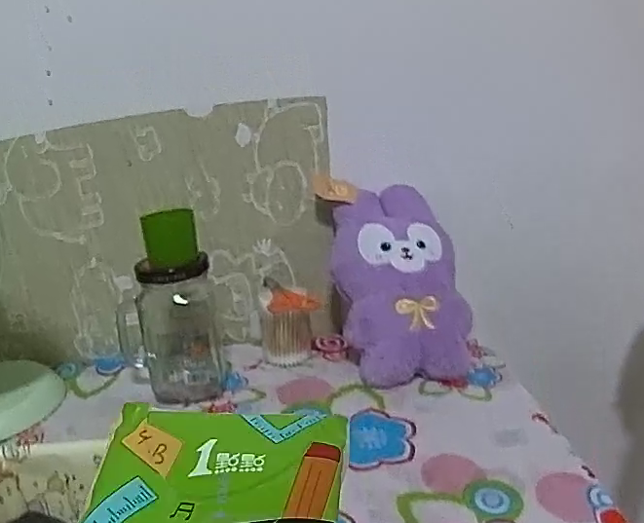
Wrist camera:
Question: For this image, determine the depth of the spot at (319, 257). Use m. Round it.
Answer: approx. 0.72 meters

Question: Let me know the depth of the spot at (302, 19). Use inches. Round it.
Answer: approx. 25 inches

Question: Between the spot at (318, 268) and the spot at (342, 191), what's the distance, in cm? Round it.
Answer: approx. 10 centimeters

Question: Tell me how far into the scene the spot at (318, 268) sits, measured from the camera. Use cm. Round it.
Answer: approx. 72 centimeters

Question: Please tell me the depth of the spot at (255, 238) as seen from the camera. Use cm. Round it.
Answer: approx. 70 centimeters

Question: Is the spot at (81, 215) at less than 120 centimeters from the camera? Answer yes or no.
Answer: yes

